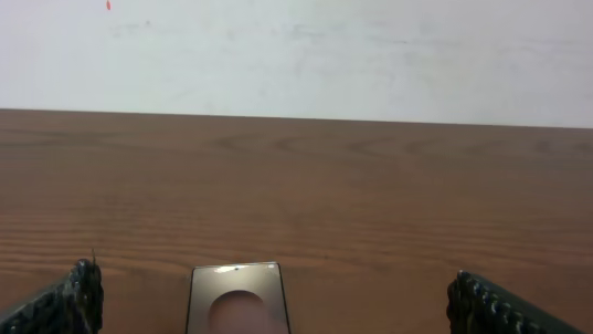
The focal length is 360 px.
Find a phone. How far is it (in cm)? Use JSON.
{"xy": [237, 333], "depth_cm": 27.0}
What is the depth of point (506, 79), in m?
0.65
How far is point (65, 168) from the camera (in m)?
0.44
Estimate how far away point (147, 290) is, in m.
0.30
